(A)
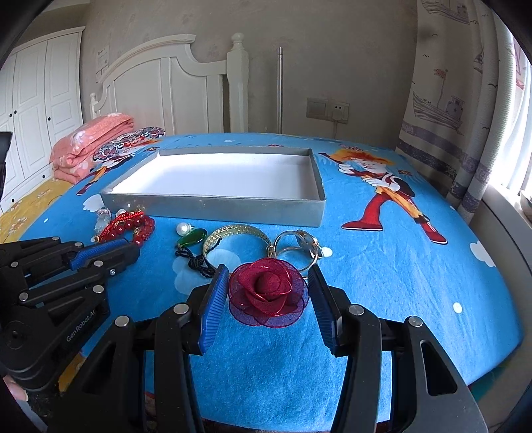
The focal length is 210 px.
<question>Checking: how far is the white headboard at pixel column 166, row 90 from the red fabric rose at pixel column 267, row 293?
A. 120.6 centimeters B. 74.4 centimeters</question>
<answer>A.</answer>
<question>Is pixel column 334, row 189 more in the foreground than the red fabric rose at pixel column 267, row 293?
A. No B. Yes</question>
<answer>A.</answer>
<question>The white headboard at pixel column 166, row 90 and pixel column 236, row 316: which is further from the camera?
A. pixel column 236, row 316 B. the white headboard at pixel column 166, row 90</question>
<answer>B.</answer>
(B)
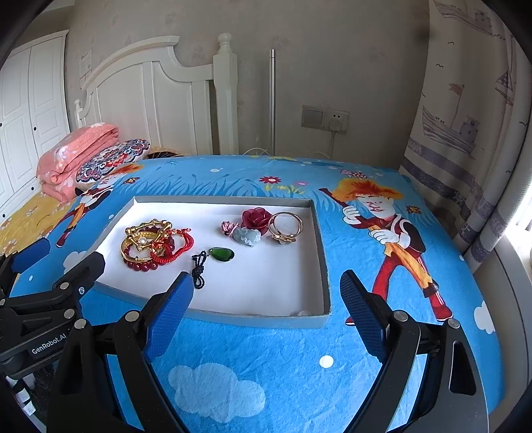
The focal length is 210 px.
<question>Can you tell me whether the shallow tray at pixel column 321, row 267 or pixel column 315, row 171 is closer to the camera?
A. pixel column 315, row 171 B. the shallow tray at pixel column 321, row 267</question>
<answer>B.</answer>
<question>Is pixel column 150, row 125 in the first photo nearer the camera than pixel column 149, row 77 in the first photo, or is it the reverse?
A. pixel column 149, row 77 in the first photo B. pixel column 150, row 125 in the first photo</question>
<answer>A.</answer>
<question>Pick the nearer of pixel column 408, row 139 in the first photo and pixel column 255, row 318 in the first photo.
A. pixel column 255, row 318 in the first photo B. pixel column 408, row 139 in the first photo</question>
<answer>A.</answer>
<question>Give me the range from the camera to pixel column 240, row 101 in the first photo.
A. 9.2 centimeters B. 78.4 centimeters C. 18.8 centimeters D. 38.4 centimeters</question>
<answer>B.</answer>
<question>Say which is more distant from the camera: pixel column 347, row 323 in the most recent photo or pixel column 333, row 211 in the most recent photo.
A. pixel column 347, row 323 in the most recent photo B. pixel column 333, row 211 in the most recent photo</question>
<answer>B.</answer>
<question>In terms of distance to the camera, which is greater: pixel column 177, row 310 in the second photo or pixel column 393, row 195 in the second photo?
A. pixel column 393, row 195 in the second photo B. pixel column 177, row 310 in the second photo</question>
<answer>A.</answer>
